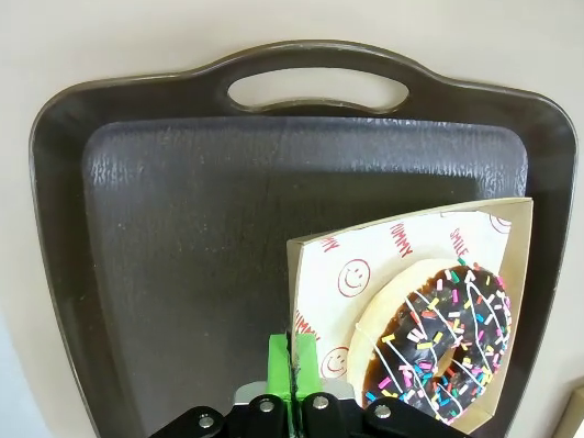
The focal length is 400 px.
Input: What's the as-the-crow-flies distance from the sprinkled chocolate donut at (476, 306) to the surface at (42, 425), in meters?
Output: approx. 0.324 meters
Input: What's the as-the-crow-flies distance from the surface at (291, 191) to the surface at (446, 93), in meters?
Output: approx. 0.095 meters
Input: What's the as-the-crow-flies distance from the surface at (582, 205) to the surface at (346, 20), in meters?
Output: approx. 0.199 meters
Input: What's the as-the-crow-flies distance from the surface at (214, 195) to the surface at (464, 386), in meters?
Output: approx. 0.160 meters
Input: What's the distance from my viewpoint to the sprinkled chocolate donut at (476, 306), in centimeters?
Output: approx. 16.5 centimeters
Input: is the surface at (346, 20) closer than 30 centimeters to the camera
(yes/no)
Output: yes
